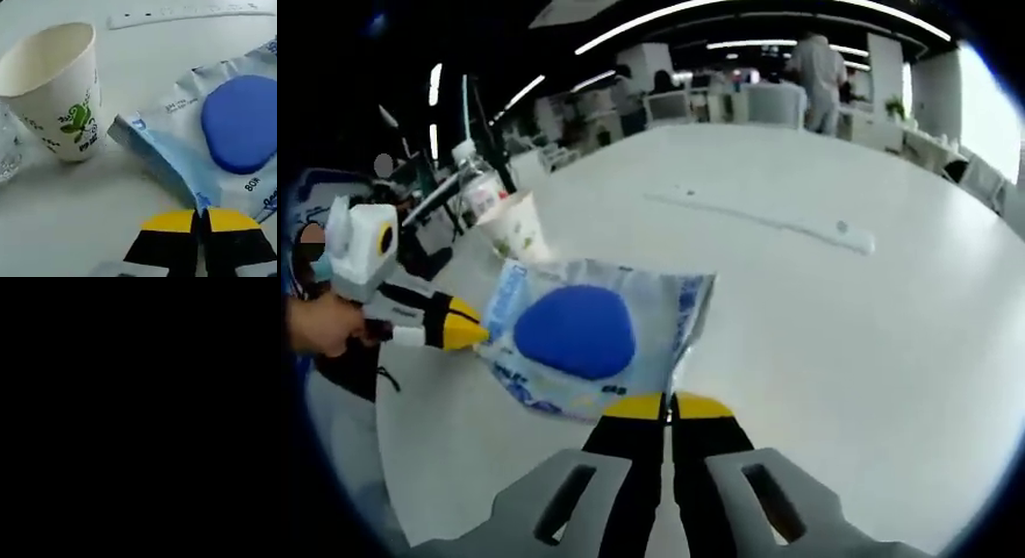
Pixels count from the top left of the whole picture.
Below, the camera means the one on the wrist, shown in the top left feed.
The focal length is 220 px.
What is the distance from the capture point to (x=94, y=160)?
16.6cm

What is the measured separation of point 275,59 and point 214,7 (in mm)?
185

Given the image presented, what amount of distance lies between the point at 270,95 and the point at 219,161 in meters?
0.081

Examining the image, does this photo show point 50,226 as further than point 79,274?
Yes

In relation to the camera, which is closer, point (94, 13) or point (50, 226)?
point (50, 226)

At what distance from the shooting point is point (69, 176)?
161 mm

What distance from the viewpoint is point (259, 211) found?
12.0cm

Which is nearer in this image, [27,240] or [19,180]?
[27,240]

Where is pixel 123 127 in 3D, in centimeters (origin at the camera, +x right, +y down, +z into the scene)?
(-1.1, -0.8, 15.6)

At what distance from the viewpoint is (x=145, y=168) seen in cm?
15.6

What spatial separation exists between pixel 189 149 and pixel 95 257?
0.099 m

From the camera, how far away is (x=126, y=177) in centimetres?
15.4

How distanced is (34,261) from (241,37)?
0.326 m

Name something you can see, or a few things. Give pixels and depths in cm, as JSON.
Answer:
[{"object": "cup", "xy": [52, 102], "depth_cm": 11.0}, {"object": "packet", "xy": [240, 128], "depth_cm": 14.7}]

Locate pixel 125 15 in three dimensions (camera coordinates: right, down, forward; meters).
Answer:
(-0.029, -0.189, 0.306)

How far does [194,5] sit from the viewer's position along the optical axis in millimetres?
315

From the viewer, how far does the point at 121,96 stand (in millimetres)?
201

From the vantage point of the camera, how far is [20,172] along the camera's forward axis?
6.64 inches
